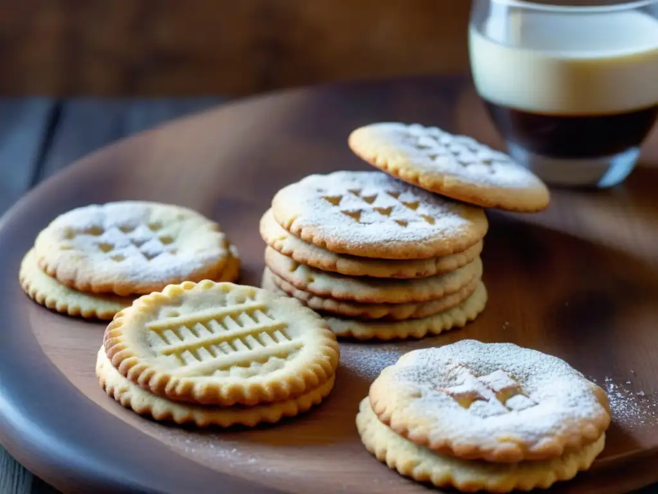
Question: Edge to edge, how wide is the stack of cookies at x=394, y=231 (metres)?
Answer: 0.066 meters

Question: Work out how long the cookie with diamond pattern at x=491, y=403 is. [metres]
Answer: 0.062 meters

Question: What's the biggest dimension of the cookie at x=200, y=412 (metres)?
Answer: 0.059 meters

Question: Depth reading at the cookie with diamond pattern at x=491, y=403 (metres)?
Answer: 0.382 meters

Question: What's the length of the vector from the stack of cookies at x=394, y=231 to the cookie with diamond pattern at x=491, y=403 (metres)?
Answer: 0.077 meters

